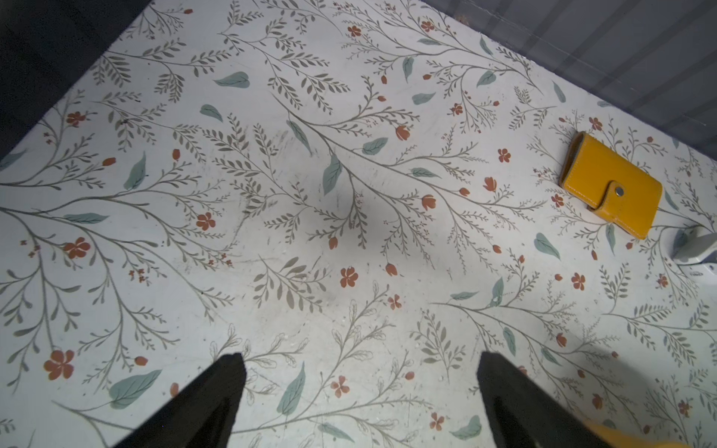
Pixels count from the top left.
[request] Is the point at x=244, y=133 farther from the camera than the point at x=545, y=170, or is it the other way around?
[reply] The point at x=545, y=170.
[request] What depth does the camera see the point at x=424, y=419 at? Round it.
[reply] 20 cm.
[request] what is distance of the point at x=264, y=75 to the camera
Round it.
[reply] 25 cm.
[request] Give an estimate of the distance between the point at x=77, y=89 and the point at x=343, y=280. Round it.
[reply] 28 cm.
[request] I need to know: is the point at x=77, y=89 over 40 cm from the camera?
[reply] Nope.
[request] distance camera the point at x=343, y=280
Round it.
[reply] 22 cm.
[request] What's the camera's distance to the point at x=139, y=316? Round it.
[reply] 19 cm.
